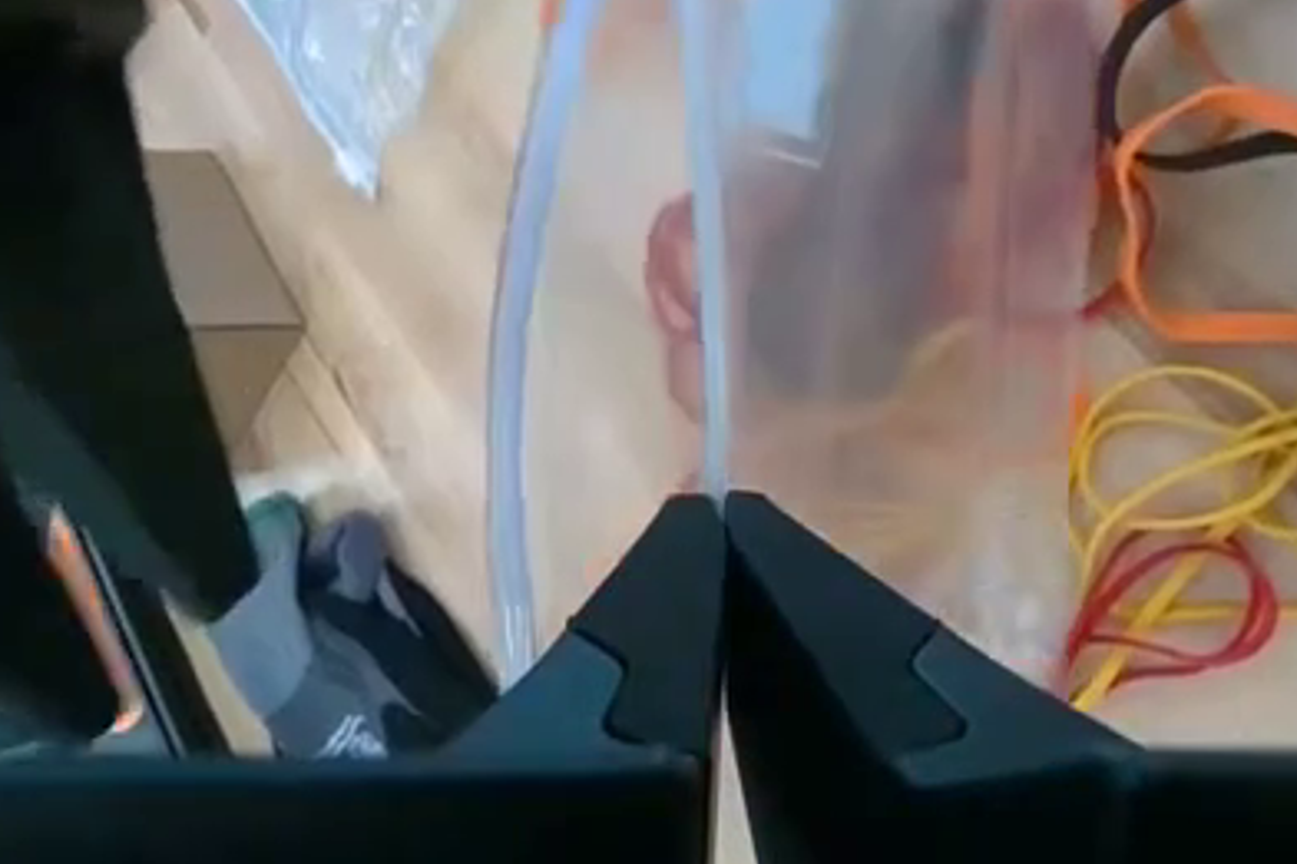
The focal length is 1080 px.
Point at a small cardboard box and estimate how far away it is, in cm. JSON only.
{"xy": [226, 283], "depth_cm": 43.0}
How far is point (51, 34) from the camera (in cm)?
12.5
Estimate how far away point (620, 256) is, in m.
0.33
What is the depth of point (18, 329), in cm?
11.6
